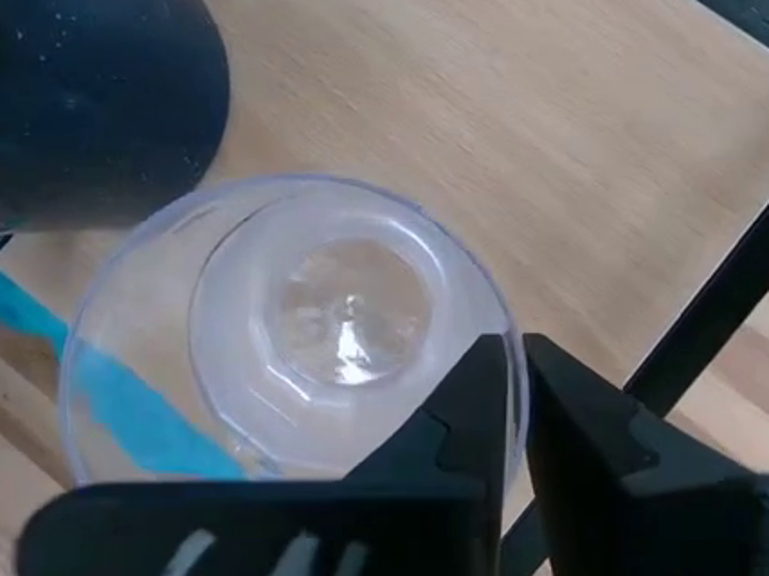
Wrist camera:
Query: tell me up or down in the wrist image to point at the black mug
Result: Move up in the image.
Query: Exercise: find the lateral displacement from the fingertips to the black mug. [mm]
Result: 92 mm left, roughly.
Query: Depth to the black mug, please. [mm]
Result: Maybe 114 mm.
